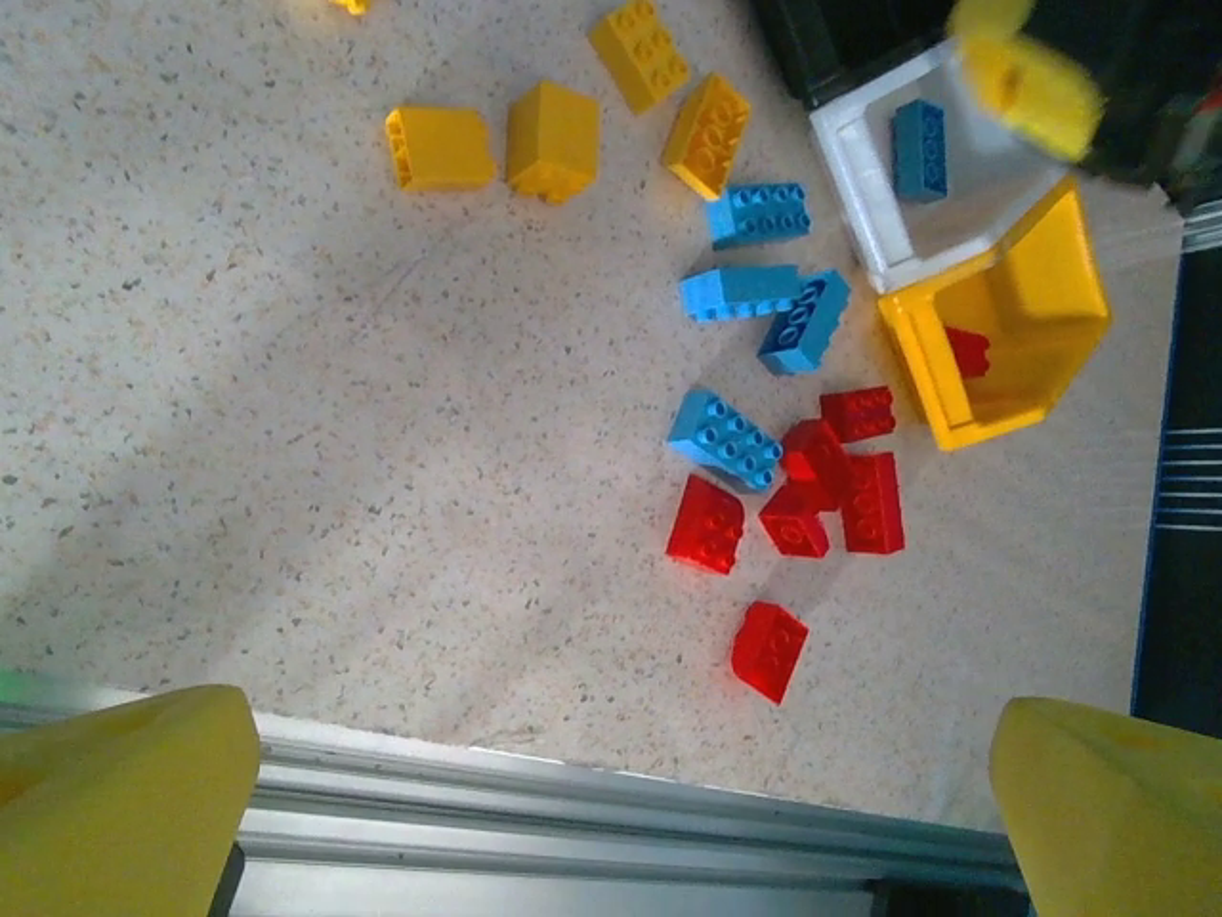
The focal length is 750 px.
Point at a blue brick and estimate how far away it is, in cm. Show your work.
Pixel: (919, 149)
Edge pixels: (919, 100), (919, 201)
Span in the image = 201 − 100 = 101 px
Actual span ≈ 6.9 cm
Depth = focal length × actual span ÷ span in the image = 750 × 6.9 ÷ 101 = 51.2 cm
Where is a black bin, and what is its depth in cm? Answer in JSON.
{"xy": [841, 39], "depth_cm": 43.6}
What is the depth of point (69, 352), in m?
0.25
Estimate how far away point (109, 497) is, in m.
0.26
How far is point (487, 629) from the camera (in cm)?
33.9
